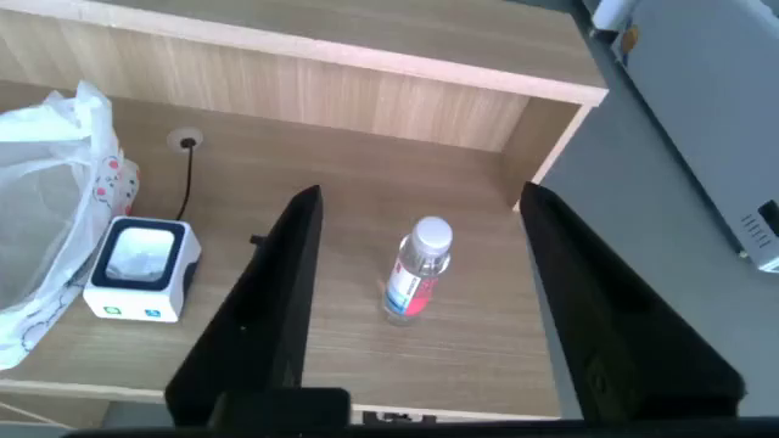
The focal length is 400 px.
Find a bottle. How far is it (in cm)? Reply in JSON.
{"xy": [422, 259], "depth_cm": 39.1}
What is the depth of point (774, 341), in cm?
156.7
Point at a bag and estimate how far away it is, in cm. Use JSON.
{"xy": [68, 177], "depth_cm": 57.0}
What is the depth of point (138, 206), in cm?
58.7
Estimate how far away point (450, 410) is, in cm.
49.5
